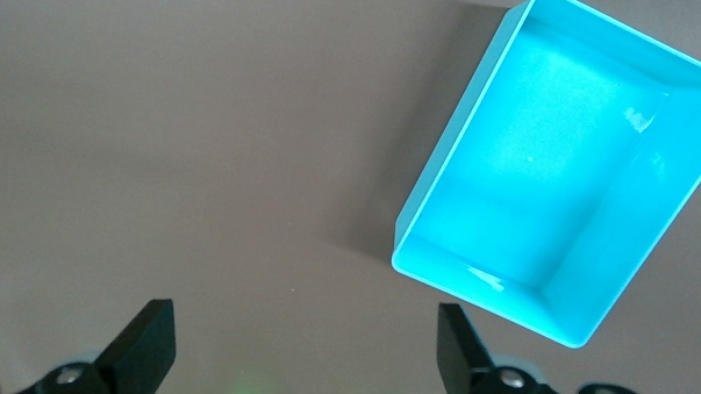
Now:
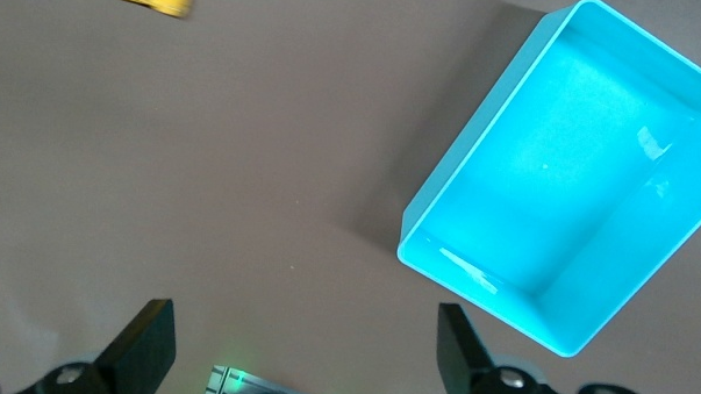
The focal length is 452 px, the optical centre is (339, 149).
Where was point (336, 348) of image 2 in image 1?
[347, 366]
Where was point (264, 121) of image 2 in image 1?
[247, 147]
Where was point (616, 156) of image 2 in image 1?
[599, 140]
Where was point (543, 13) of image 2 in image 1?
[506, 9]
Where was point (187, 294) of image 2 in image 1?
[193, 330]
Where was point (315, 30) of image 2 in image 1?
[286, 52]
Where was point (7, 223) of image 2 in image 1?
[4, 279]
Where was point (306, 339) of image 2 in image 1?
[316, 361]
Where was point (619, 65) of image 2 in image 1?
[587, 50]
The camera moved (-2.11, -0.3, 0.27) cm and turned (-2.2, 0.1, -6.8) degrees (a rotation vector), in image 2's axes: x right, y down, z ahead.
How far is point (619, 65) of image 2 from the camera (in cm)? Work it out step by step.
Same point in image 1: (587, 50)
Lens distortion: small
Without the rotation = (587, 50) rotated by (2.2, -0.1, 6.8) degrees = (599, 62)
Shift in x = 599 − 619 = -20 px
Pixels from centre = 599 − 339 = 260 px
Depth = (focal length × move right − pixels from centre × move ahead) / shift = (452 × (-2.11) − 260 × 0.27) / (-20) = (-953.72 − 70.2) / (-20) = -1023.92 / (-20) = 51.2 cm
